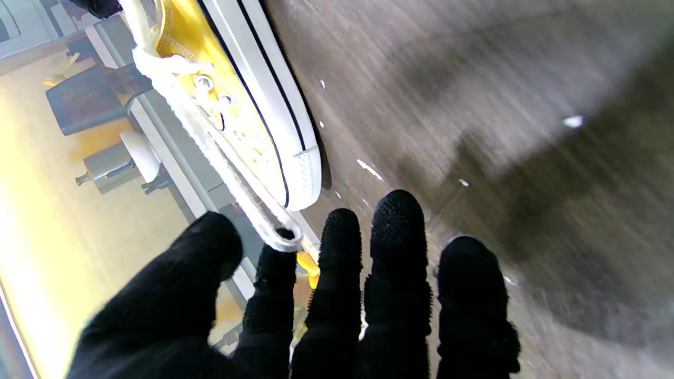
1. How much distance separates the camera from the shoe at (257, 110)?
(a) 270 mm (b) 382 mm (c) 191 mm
c
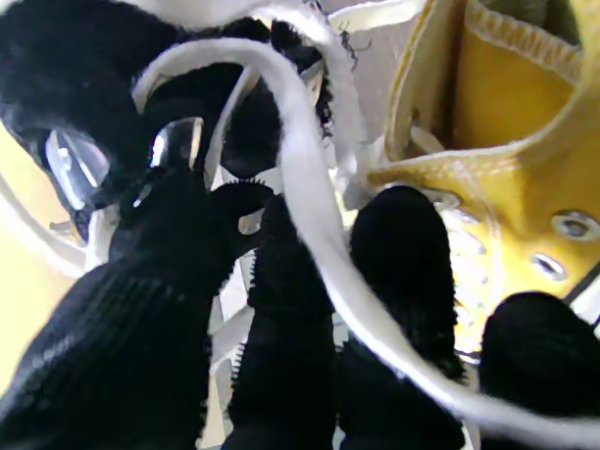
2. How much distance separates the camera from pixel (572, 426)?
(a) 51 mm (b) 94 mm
b
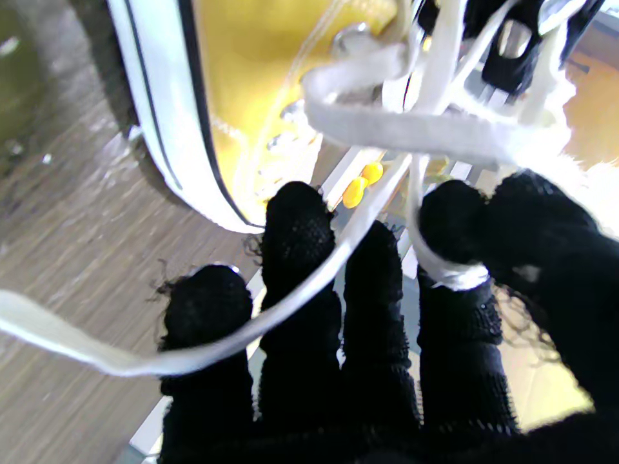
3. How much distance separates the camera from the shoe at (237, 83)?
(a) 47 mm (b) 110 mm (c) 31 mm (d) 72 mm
b
